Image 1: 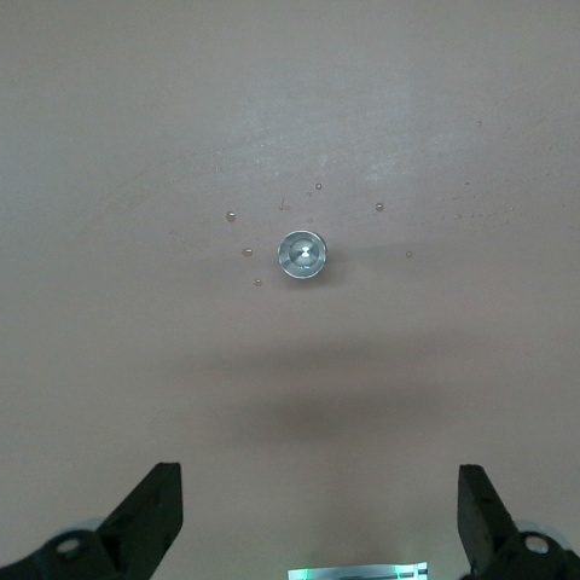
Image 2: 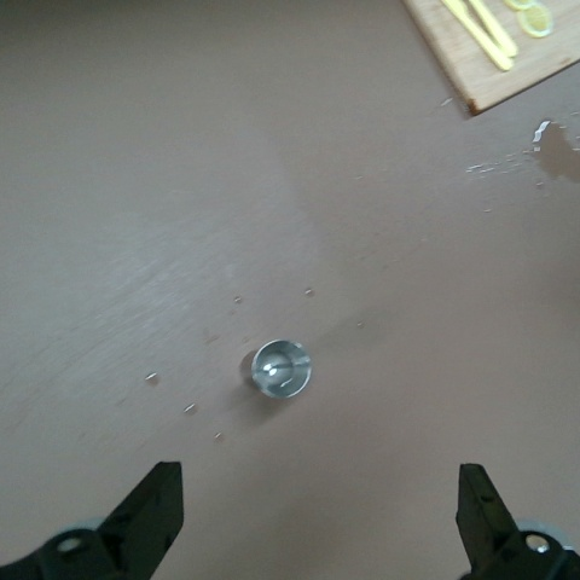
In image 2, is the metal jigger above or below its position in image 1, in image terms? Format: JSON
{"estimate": "below"}
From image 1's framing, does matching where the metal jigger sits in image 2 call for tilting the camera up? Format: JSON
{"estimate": "yes"}
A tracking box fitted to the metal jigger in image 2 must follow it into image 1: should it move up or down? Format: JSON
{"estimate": "up"}
